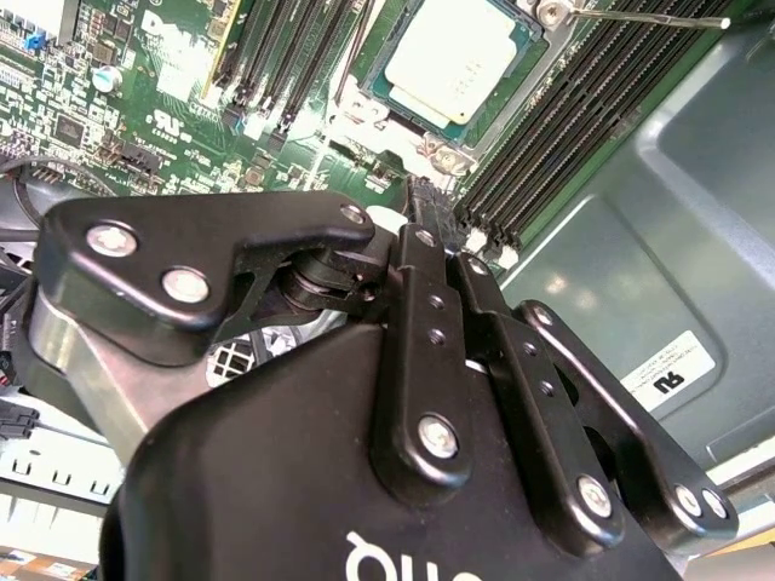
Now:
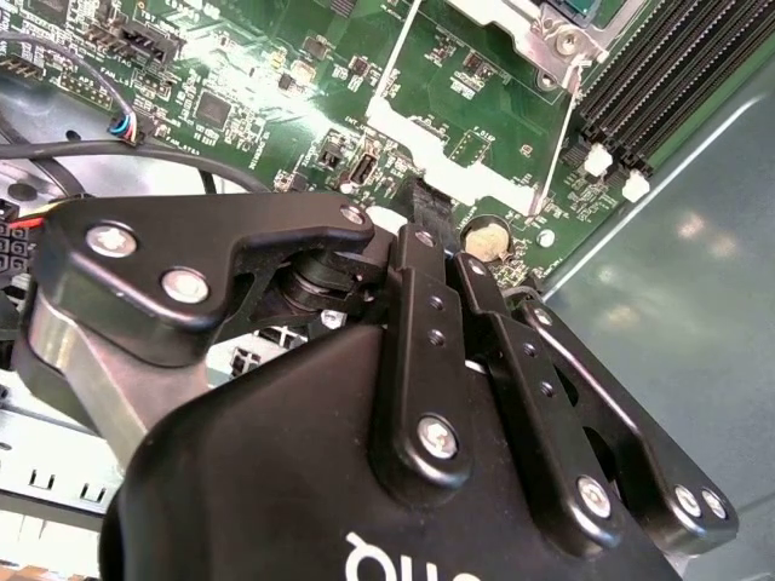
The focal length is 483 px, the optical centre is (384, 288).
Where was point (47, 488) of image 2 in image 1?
[65, 484]
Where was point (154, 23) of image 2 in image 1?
[144, 145]
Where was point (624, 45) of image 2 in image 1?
[490, 158]
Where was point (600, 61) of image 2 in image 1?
[472, 170]
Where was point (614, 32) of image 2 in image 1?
[482, 149]
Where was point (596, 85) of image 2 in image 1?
[472, 186]
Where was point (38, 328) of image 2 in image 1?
on the gripper
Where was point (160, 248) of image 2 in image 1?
on the gripper
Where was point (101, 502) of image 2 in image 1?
[106, 495]
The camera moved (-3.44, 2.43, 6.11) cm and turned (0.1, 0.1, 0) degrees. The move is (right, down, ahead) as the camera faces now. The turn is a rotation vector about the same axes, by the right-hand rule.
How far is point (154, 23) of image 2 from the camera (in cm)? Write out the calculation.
In image 1: (144, 145)
Lens distortion: small
With the camera's turn undone = (144, 145) rotated by (-0.1, -0.1, 0) degrees = (143, 146)
Shift in y = 146 − 23 = 123 px
Pixels from centre = 146 − 288 = -142 px
Depth = (focal length × move down − pixels from centre × move ahead) / shift = (483 × 2.43 − (-142) × 6.11) / 123 = (1173.69 − (-867.62)) / 123 = 2041.31 / 123 = 16.6 cm
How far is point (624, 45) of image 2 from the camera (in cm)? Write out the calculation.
In image 1: (490, 158)
Lens distortion: small
With the camera's turn undone = (490, 158) rotated by (-0.1, -0.1, 0) degrees = (489, 159)
Shift in x = 489 − 624 = -135 px
Pixels from centre = 489 − 384 = 105 px
Depth = (focal length × move right − pixels from centre × move ahead) / shift = (483 × (-3.44) − 105 × 6.11) / (-135) = (-1661.52 − 641.55) / (-135) = -2303.07 / (-135) = 17.1 cm
